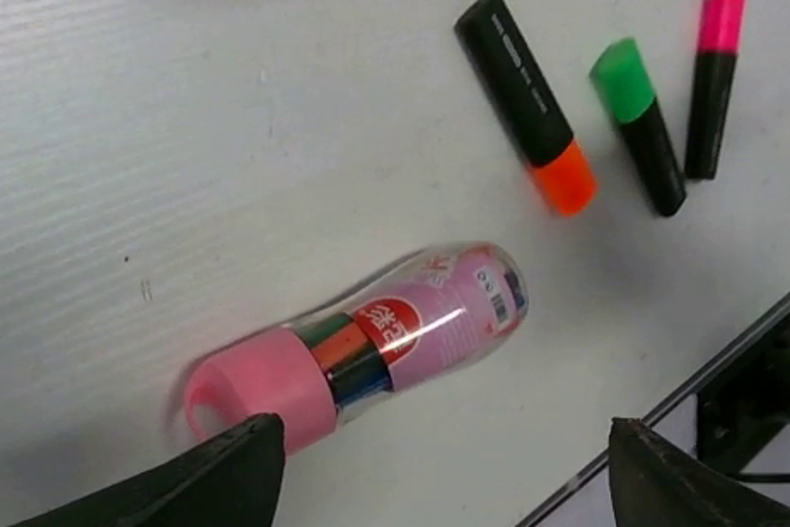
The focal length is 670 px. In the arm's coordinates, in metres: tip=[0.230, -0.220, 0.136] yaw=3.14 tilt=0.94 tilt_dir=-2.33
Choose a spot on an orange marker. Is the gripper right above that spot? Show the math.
Orange marker: pixel (526, 81)
Going straight down, the gripper lands at: (258, 355)
Gap right in the image ≈ 0.138 m
Gap up in the image ≈ 0.095 m
Image right, in the arm's axes = (cos(yaw), sin(yaw)) = (cos(3.14), sin(3.14)) = (-1.000, 0.002)
Image up, in the arm's axes = (-sin(yaw), cos(yaw)) = (-0.002, -1.000)
Move = gap right · image right + gap up · image up = 0.138 · (-1.000, 0.002) + 0.095 · (-0.002, -1.000) = (-0.138, -0.095) m
Target = tip + move = (0.230, -0.220) + (-0.138, -0.095) = (0.092, -0.315) m
Distance to move = √((-0.138)² + (-0.095)²) = 0.168 m
Lined up (within 0.02 m)? 0.168 ≥ 0.02, so no
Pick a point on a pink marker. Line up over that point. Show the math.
Pink marker: pixel (714, 77)
Going straight down, the gripper lands at: (258, 355)
Gap right in the image ≈ 0.295 m
Gap up in the image ≈ 0.111 m
Image right, in the arm's axes = (cos(yaw), sin(yaw)) = (cos(3.14), sin(3.14)) = (-1.000, 0.002)
Image up, in the arm's axes = (-sin(yaw), cos(yaw)) = (-0.002, -1.000)
Move = gap right · image right + gap up · image up = 0.295 · (-1.000, 0.002) + 0.111 · (-0.002, -1.000) = (-0.295, -0.110) m
Target = tip + move = (0.230, -0.220) + (-0.295, -0.110) = (-0.065, -0.330) m
Distance to move = √((-0.295)² + (-0.110)²) = 0.315 m
Lined up before the move (within 0.02 m)? 0.315 ≥ 0.02, so no
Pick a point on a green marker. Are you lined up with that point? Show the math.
Green marker: pixel (638, 125)
Going straight down, the gripper lands at: (258, 355)
Gap right in the image ≈ 0.226 m
Gap up in the image ≈ 0.081 m
Image right, in the arm's axes = (cos(yaw), sin(yaw)) = (cos(3.14), sin(3.14)) = (-1.000, 0.002)
Image up, in the arm's axes = (-sin(yaw), cos(yaw)) = (-0.002, -1.000)
Move = gap right · image right + gap up · image up = 0.226 · (-1.000, 0.002) + 0.081 · (-0.002, -1.000) = (-0.226, -0.081) m
Target = tip + move = (0.230, -0.220) + (-0.226, -0.081) = (0.004, -0.301) m
Distance to move = √((-0.226)² + (-0.081)²) = 0.240 m
Lined up (within 0.02 m)? 0.240 ≥ 0.02, so no
